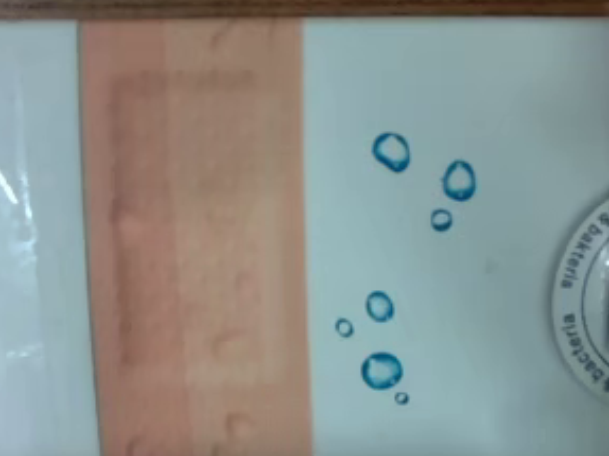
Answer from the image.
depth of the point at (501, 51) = 5.7 cm
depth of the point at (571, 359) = 6.2 cm
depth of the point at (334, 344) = 6.4 cm
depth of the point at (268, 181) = 6.1 cm
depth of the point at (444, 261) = 6.1 cm
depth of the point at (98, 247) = 6.4 cm
